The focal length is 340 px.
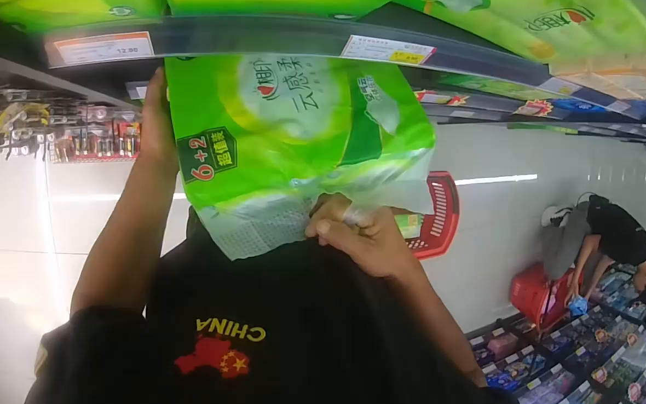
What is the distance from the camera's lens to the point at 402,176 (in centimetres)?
40.5

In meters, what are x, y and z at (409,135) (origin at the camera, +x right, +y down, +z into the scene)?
(0.103, -0.075, 0.382)

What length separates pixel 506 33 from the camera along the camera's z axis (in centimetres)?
28.7

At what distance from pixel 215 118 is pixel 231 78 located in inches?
2.37

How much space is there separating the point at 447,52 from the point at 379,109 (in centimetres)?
10.7

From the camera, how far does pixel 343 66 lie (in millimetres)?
408

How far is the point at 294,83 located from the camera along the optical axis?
0.38m

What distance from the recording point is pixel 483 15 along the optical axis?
0.864ft

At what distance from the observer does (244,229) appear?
0.37 metres

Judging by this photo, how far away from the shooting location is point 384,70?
41.7cm

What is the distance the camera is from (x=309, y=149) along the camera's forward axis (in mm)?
355

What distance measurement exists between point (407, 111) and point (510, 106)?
91.2 cm

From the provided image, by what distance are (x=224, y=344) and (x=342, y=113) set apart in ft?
0.89

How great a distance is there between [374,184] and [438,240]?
3.197ft

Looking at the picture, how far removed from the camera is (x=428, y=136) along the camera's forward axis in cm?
39.3

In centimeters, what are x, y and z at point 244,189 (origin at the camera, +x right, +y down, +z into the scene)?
(-8.1, -1.3, 34.5)

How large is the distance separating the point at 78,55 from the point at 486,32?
41.0 cm

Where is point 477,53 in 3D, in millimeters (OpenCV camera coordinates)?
(186, -166, 338)
